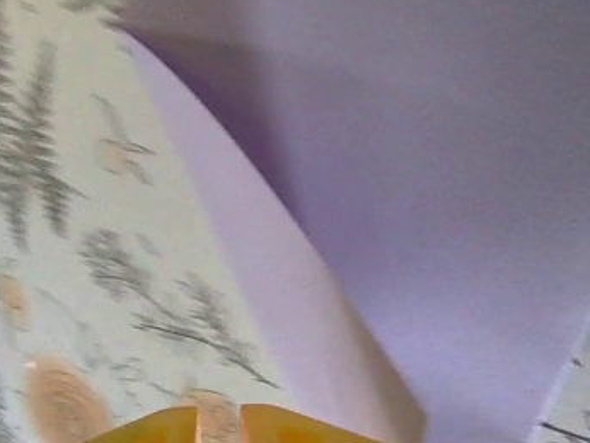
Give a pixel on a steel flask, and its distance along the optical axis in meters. I can't tell, because I don't see any steel flask.
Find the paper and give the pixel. x=464, y=31
